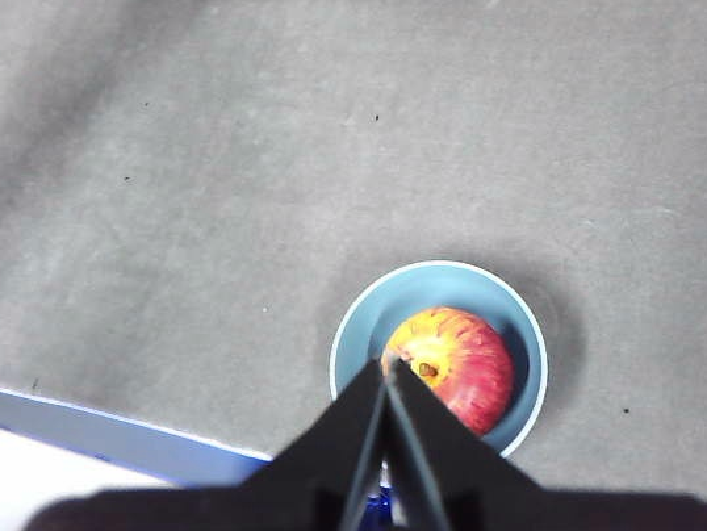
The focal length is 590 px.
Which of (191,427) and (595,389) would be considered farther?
(191,427)

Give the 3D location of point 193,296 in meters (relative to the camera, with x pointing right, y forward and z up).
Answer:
(-0.119, 0.453, -0.023)

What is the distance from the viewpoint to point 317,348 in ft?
1.341

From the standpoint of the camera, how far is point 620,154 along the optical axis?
385mm

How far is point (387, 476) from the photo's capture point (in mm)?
130

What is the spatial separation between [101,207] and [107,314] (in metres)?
0.096

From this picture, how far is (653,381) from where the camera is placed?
0.338 meters

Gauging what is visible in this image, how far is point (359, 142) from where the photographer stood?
451 millimetres

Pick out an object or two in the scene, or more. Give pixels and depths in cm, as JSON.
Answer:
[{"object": "apple", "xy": [454, 367], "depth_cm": 30.9}, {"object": "bowl", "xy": [354, 339], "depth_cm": 35.8}]

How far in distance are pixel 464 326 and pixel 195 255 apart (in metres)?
0.237

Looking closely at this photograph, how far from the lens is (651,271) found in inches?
14.04

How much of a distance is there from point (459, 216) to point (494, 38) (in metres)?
0.146

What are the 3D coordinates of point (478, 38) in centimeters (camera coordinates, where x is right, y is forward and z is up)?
(9.6, 44.7, 17.4)

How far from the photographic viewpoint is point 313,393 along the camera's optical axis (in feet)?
1.312

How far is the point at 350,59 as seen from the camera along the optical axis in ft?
1.568

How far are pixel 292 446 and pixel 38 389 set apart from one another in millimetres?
446

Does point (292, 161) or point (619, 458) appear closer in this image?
point (619, 458)
